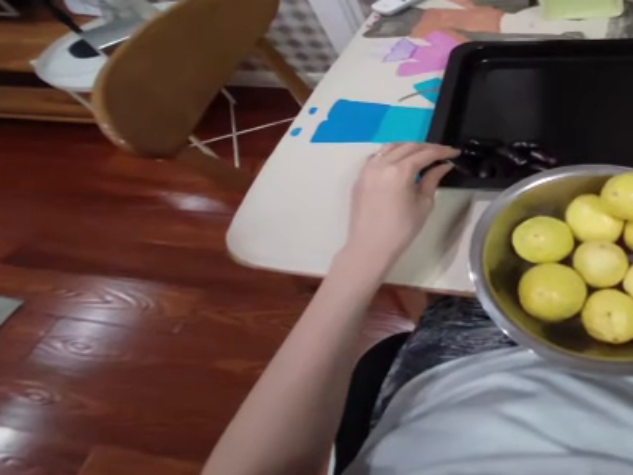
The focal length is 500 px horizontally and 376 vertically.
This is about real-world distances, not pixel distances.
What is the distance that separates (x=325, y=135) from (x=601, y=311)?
0.38 m

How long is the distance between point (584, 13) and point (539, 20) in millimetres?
65

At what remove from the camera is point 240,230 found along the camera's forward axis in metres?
0.55

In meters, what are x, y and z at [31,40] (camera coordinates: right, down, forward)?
(-0.840, -0.786, 1.685)

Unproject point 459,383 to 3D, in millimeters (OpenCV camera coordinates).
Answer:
(125, 163, 482)

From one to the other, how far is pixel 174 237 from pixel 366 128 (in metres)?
1.31

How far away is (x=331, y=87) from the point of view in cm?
63.1

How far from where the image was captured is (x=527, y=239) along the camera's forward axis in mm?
380

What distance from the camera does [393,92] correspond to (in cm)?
59.4

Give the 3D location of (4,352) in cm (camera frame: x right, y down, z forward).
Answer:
(-66.1, 29.6, 161.4)

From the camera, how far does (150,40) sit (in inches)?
26.97

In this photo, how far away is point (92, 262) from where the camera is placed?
5.927ft

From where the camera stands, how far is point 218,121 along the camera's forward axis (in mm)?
1915

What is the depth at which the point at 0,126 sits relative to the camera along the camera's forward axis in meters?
1.93

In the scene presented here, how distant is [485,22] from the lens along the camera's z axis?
24.29 inches
